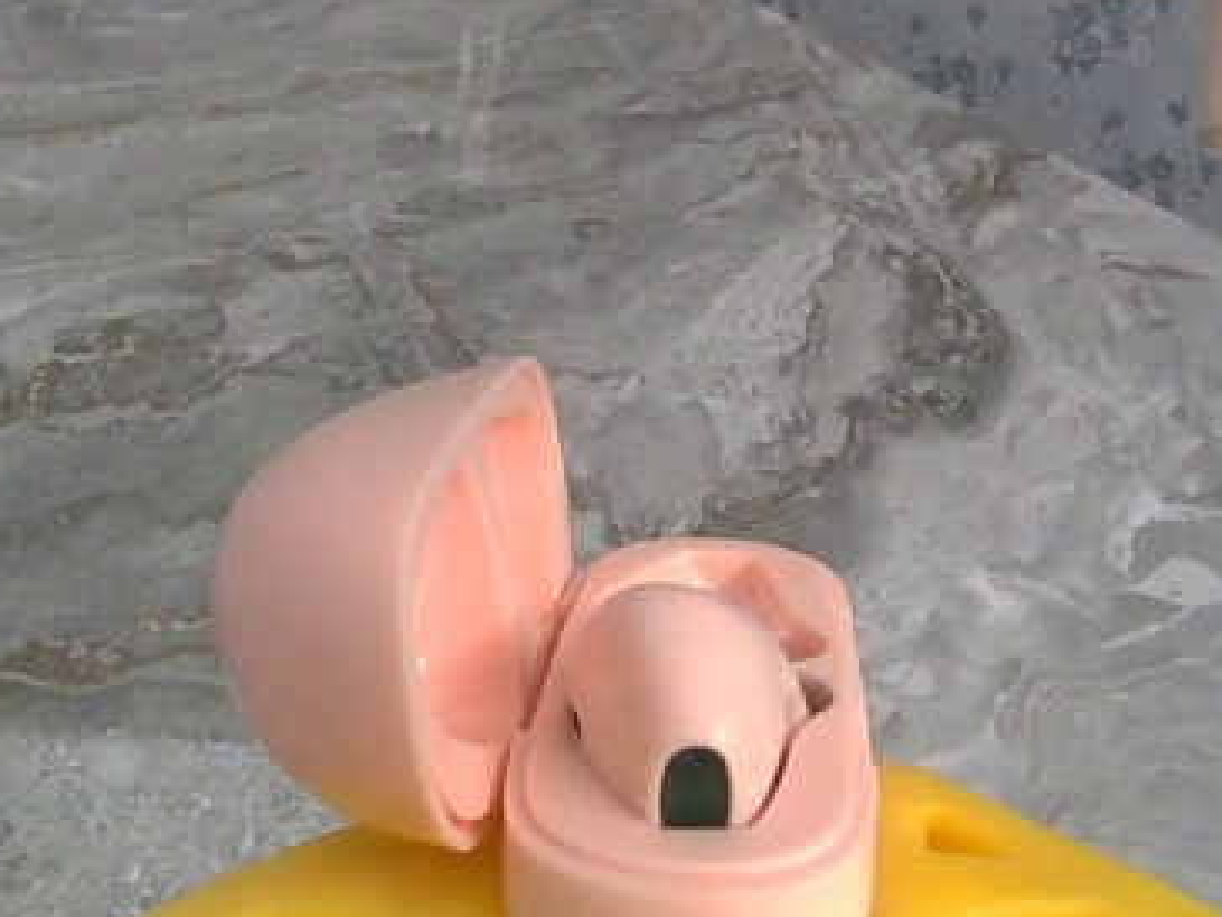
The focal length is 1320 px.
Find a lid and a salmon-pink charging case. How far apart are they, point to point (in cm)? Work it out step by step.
Lid: pixel (394, 555), depth ≈ 6.2 cm
Salmon-pink charging case: pixel (656, 707), depth ≈ 6.2 cm
Gap across the image ≈ 1.4 cm
Depth gap = 6.2 - 6.2 = 0.0 cm
Distance = √(gap across the image² + depth gap²) = √(1.4² + 0.0²) = 1.4 cm
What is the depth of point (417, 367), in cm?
40.5
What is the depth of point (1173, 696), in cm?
36.8
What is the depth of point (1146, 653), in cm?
37.9
